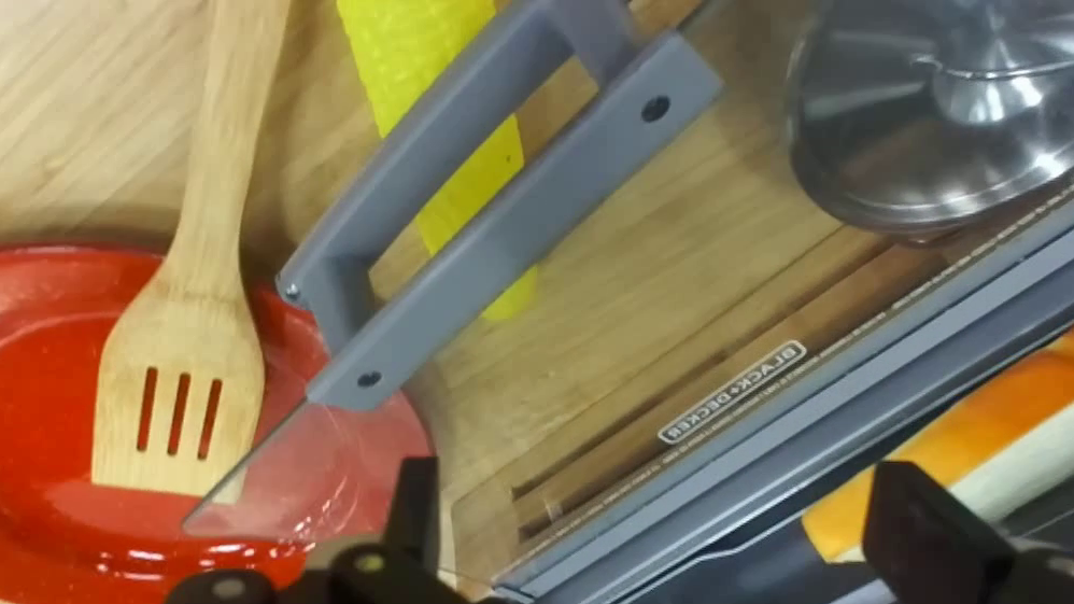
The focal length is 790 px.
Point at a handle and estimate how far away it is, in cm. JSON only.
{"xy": [658, 84], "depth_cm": 16.6}
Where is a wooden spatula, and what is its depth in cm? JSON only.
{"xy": [180, 380], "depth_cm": 29.7}
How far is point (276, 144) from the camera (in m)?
0.269
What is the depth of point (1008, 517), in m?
0.346
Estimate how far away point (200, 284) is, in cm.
27.1
